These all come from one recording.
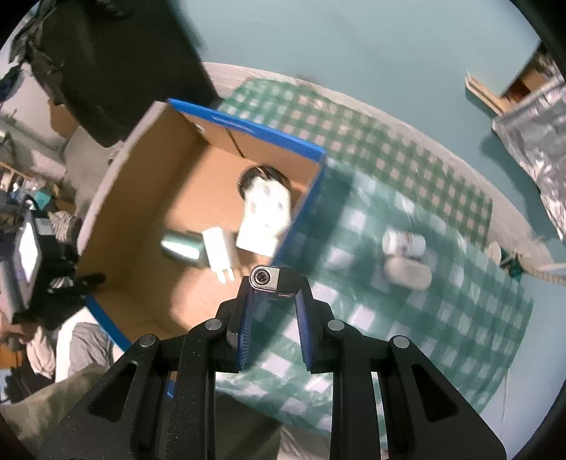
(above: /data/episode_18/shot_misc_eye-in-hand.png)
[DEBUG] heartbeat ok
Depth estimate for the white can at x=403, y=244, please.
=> Roughly 23.6cm.
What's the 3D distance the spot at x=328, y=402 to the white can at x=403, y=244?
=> Roughly 24.5cm.
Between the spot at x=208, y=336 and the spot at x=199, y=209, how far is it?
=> Roughly 26.0cm.
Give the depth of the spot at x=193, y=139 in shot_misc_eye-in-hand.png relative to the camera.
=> Roughly 31.1cm.
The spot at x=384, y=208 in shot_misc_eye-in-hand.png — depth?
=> Roughly 27.5cm.
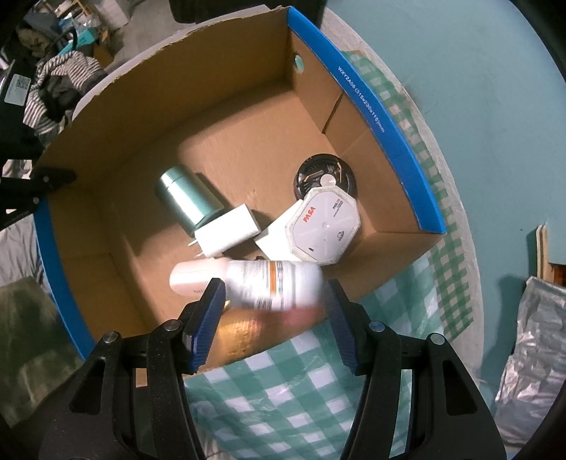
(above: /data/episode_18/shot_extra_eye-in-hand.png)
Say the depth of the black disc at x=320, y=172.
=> Roughly 18.9cm.
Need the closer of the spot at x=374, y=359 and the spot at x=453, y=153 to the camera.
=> The spot at x=374, y=359.
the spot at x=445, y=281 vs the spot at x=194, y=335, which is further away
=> The spot at x=445, y=281.
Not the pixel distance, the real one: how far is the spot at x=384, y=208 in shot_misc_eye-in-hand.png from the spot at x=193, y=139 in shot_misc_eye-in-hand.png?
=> Roughly 30.7cm.
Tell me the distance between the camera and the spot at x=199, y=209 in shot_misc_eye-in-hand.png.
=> Roughly 30.7cm.
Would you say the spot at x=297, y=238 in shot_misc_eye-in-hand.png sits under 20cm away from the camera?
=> No.
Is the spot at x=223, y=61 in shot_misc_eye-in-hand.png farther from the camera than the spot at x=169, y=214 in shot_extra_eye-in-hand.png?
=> Yes.
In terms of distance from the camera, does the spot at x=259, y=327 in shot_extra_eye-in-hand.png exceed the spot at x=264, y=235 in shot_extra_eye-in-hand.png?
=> No.
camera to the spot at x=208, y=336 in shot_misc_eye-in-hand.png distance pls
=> Roughly 7.1cm.
